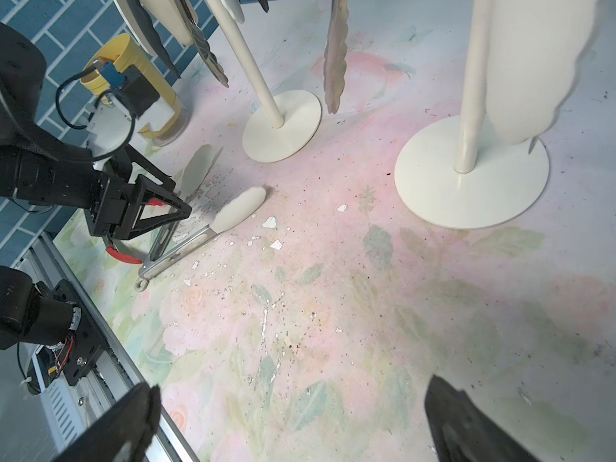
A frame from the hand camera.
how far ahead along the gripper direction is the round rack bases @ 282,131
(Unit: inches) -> Close to 16.2 in.
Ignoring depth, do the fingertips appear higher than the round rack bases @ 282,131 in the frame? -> No.
